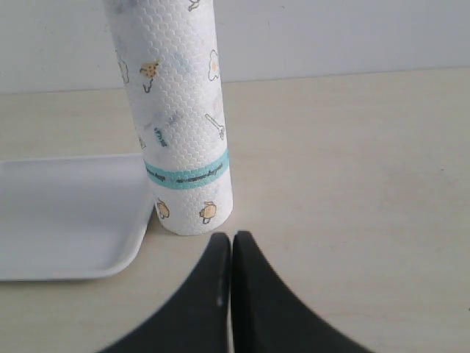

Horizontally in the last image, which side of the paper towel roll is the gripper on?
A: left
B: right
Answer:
B
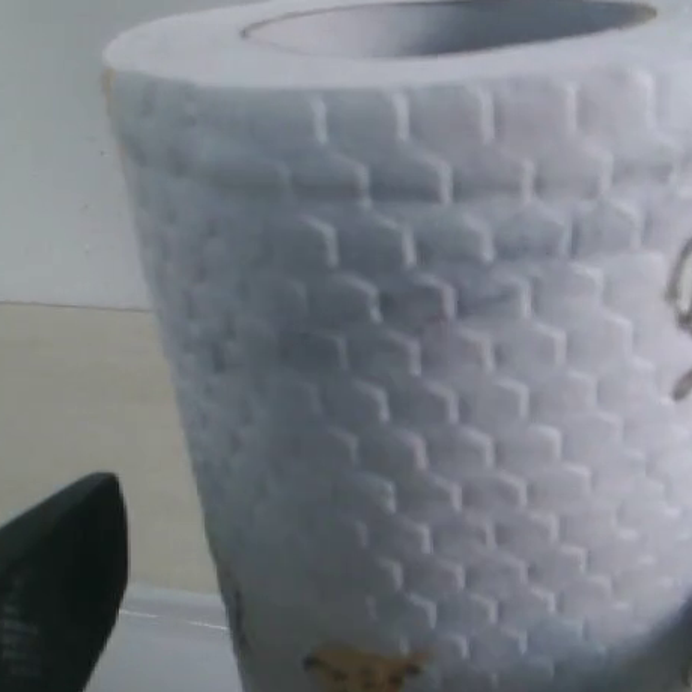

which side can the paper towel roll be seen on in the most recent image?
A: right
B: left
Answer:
A
